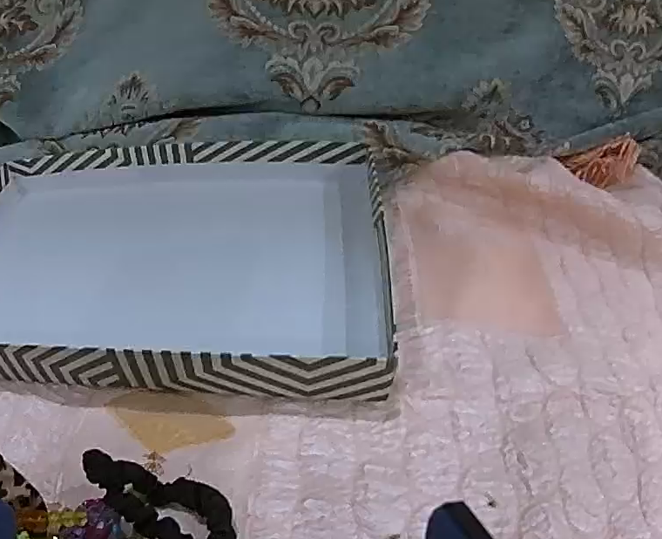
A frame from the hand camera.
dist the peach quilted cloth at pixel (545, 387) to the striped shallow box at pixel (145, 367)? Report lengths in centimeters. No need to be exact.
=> 23 cm
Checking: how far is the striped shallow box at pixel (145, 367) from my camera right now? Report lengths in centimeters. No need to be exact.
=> 26 cm
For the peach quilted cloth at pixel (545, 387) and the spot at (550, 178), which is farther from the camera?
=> the spot at (550, 178)
